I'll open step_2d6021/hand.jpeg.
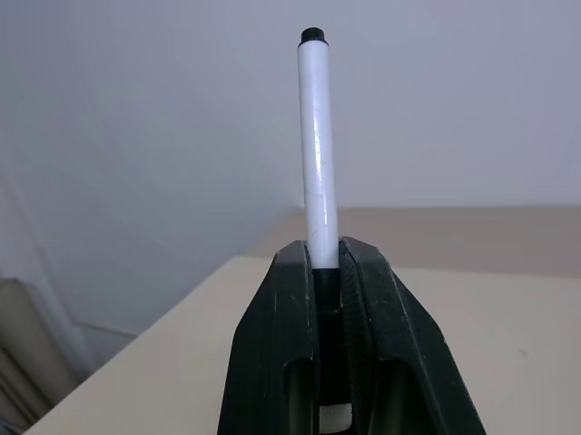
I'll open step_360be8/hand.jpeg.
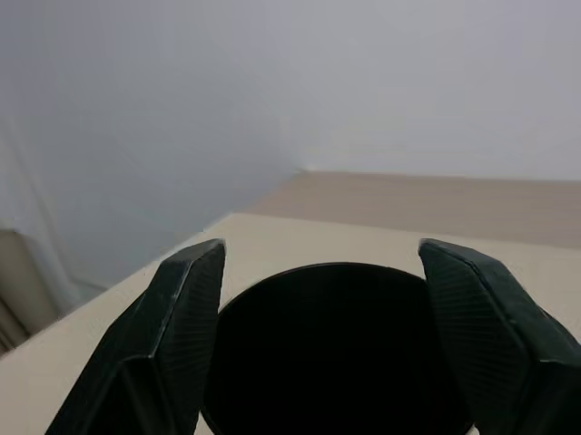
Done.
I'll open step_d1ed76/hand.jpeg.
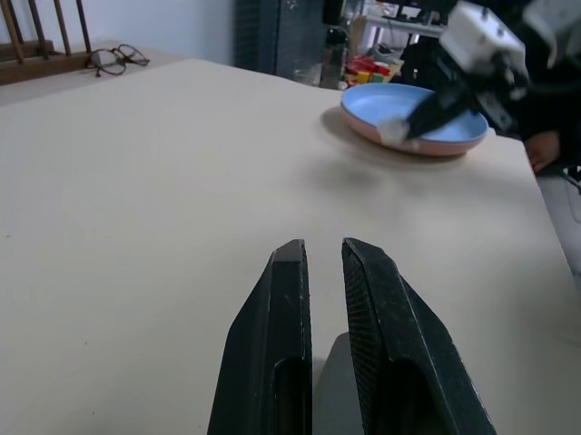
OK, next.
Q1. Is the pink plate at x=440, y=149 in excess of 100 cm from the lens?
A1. no

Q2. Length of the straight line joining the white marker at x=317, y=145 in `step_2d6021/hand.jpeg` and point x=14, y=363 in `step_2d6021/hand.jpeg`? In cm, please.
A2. ~127.1 cm

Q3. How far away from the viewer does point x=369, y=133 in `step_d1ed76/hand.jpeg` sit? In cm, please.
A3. ~42.9 cm

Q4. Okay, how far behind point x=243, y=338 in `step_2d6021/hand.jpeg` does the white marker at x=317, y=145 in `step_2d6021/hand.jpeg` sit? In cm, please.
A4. ~3.5 cm

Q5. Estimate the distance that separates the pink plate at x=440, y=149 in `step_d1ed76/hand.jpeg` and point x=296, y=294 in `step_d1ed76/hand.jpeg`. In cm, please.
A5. ~40.5 cm

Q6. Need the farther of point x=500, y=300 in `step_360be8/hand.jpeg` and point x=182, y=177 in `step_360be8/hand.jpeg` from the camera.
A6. point x=182, y=177 in `step_360be8/hand.jpeg`

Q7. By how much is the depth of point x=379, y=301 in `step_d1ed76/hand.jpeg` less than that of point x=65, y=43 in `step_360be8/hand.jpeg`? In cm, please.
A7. 70.4 cm

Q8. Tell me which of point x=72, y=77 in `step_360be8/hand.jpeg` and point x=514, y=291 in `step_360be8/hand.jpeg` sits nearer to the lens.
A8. point x=514, y=291 in `step_360be8/hand.jpeg`

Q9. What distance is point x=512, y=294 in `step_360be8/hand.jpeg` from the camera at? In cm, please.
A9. ~6.6 cm

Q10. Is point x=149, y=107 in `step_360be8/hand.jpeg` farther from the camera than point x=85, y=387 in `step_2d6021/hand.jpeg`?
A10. yes

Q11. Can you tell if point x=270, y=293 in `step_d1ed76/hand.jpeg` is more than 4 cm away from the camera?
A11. yes

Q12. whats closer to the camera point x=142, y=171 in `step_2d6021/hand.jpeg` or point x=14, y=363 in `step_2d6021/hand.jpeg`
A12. point x=142, y=171 in `step_2d6021/hand.jpeg`

